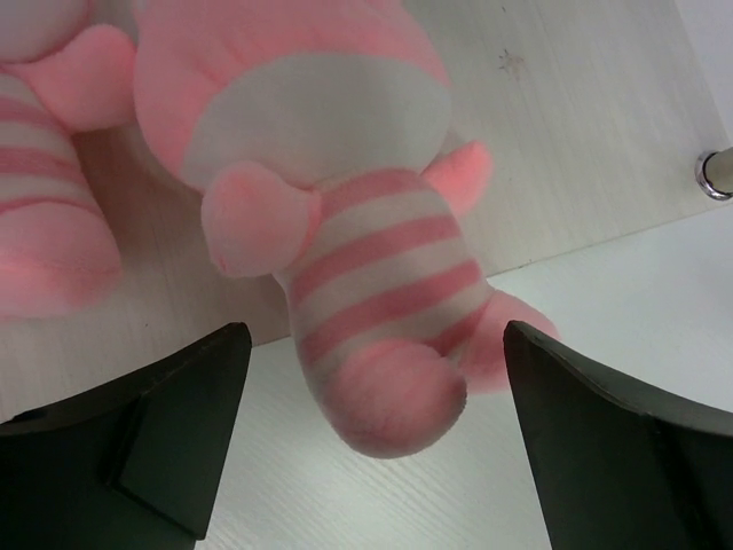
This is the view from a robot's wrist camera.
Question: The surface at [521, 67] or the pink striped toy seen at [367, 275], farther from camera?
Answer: The surface at [521, 67]

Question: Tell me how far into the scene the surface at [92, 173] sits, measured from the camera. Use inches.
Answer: 7.3 in

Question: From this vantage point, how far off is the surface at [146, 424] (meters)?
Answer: 0.085 m

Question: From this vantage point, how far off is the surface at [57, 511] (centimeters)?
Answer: 6.5 cm

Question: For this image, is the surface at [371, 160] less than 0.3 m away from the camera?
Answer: Yes

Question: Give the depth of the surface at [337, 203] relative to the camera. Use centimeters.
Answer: 14.0 cm

